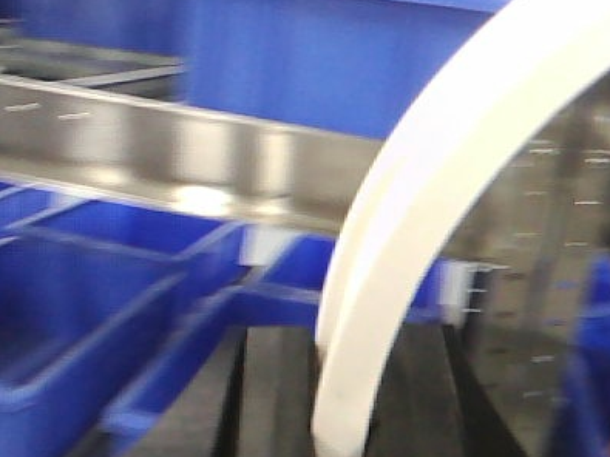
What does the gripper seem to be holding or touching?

A curved white strip

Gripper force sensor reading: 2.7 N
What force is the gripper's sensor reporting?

2.7 N

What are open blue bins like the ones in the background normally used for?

They are normally used for storing and sorting items.

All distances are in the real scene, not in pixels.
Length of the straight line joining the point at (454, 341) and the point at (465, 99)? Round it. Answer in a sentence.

A straight line from the point at (454, 341) to the point at (465, 99) would be 4 cm long.

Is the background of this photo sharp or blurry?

Blurry

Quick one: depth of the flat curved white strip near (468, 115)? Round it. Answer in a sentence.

Seen from the camera, the flat curved white strip near (468, 115) lies at a depth of 8 cm.

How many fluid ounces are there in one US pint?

There are 16 US fluid ounces in one US pint.

